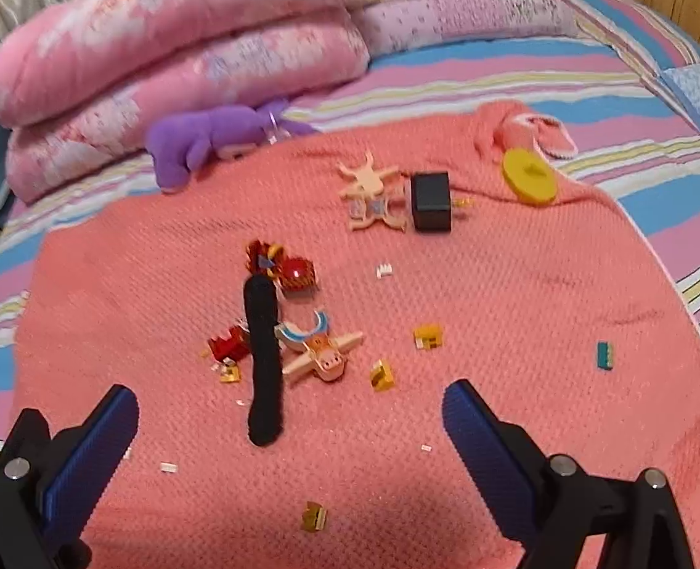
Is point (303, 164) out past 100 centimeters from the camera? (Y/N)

N

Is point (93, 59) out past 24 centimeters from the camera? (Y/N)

Y

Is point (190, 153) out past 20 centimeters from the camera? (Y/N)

Y

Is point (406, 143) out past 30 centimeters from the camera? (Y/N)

Y

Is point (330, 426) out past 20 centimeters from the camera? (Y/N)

Y

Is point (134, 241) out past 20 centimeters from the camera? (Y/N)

Y

